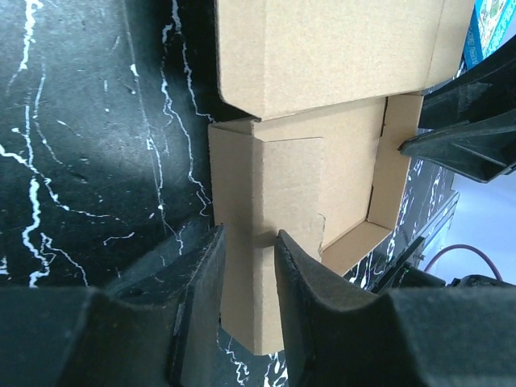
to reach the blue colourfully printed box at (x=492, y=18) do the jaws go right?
yes

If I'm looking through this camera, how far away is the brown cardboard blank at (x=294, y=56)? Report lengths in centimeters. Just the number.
12.9

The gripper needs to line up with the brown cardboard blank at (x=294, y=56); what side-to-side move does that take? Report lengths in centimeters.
right 1.9

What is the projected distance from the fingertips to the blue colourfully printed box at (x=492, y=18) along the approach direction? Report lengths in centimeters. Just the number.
31.5

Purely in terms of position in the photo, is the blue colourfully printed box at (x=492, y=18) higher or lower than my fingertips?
higher

